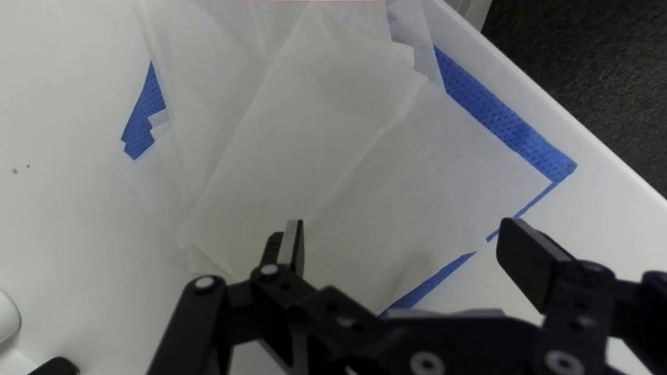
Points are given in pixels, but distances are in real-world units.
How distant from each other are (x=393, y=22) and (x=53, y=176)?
0.307m

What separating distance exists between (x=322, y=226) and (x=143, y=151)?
0.150 metres

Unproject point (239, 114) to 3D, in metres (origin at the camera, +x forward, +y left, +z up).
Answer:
(0.234, 0.058, 0.048)

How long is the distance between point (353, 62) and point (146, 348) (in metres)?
0.358

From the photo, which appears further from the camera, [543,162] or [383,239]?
[383,239]

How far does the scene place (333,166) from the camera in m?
0.232

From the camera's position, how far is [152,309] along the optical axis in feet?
1.136

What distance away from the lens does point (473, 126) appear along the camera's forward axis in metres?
0.202

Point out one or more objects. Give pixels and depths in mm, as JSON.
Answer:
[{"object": "tabletop", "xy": [68, 223], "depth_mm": 328}]

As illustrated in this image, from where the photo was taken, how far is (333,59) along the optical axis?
0.674 feet

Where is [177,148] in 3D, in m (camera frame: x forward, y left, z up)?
(0.255, 0.107, 0.028)

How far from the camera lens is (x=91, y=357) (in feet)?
1.320

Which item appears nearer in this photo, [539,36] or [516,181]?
[516,181]

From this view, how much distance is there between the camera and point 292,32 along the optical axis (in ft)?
0.675

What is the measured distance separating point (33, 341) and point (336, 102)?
1.531ft

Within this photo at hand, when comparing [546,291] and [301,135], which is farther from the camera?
[301,135]

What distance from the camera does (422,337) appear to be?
79 millimetres

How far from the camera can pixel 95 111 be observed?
10.72 inches
